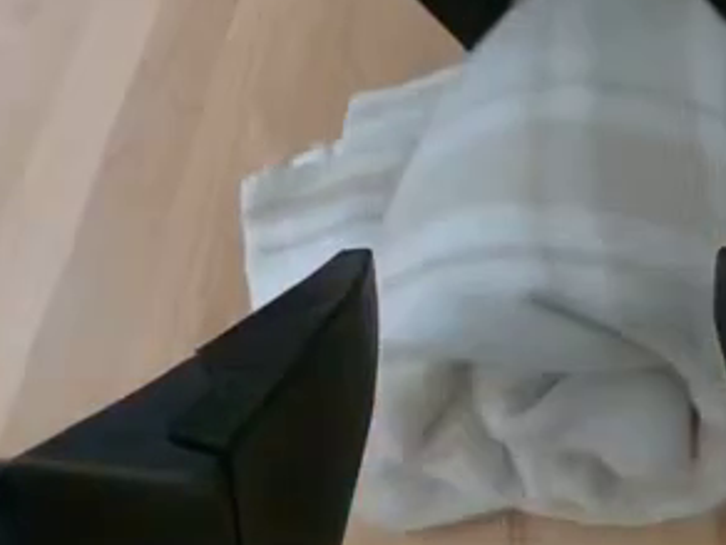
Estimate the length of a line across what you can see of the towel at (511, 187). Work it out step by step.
Actual size ~ 11.3 cm
Endpoints: (508, 13), (519, 508)
Size in pixels = sqrt((519 - 508)**2 + (508 - 13)**2) = 495 px
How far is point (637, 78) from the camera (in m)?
0.166
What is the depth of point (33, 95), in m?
0.380
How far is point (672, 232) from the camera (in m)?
0.148
